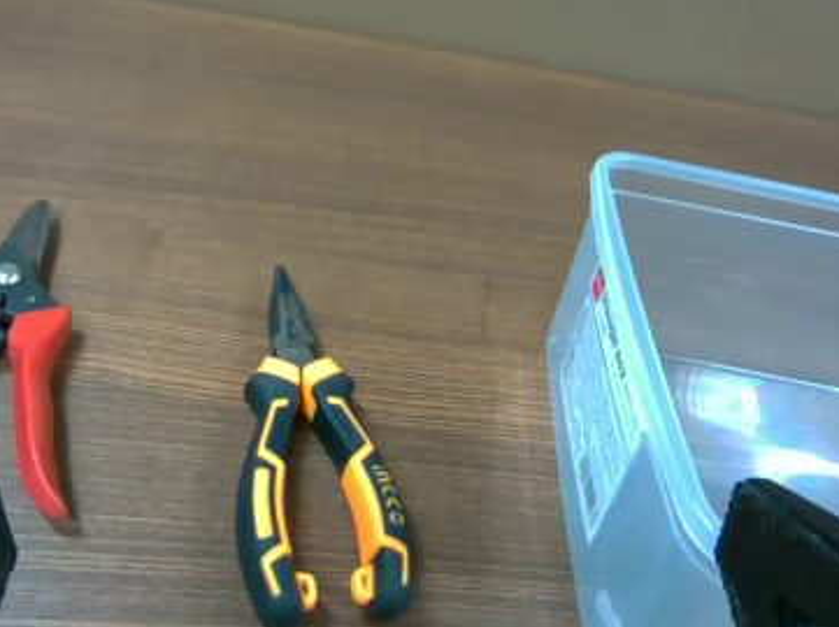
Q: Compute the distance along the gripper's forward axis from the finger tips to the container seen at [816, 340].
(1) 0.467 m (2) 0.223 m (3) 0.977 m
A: (2) 0.223 m
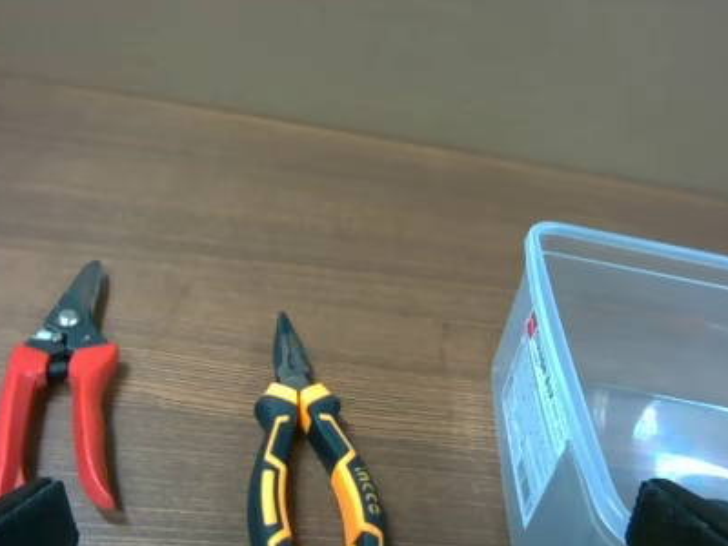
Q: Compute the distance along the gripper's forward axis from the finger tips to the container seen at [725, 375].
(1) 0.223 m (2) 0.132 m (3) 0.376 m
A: (1) 0.223 m
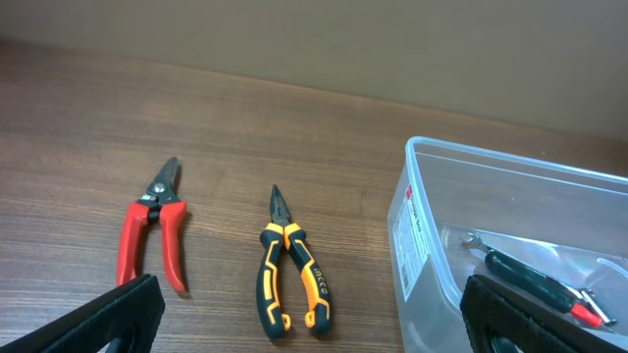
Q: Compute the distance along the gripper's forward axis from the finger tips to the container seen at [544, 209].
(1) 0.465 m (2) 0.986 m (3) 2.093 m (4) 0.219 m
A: (4) 0.219 m
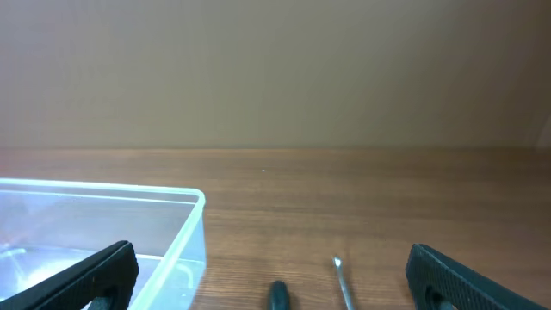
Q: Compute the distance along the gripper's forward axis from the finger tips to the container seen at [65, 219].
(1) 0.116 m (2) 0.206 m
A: (2) 0.206 m
